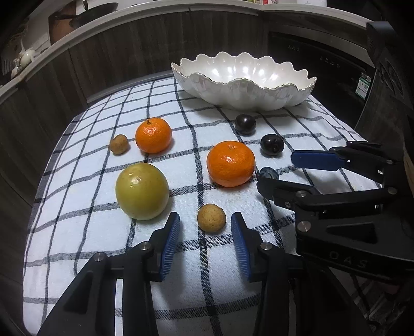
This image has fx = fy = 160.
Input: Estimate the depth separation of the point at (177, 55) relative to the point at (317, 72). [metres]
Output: About 0.187 metres.
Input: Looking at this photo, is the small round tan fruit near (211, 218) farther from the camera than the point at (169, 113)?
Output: No.
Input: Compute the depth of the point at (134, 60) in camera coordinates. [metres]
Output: About 0.545 metres.
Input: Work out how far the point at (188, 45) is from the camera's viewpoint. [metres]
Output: About 0.558 metres.
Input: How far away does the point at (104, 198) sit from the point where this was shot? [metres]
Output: About 0.148 metres.
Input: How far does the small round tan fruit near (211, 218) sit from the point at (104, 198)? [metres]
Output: About 0.120 metres.
